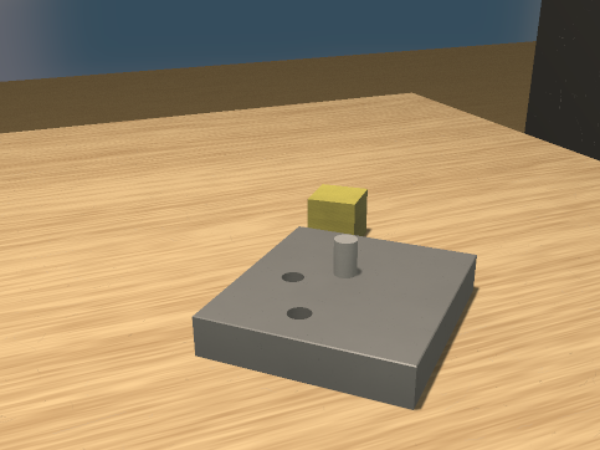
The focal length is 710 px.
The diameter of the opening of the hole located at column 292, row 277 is 0.5 in.
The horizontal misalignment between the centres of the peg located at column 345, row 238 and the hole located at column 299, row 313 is 1.9 in.
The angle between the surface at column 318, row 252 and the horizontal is 0°.
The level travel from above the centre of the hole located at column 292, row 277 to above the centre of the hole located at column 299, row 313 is 1.5 in.
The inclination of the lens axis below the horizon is 22°.
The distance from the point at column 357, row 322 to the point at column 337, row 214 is 5.2 in.
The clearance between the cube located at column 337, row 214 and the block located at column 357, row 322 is 0.9 in.
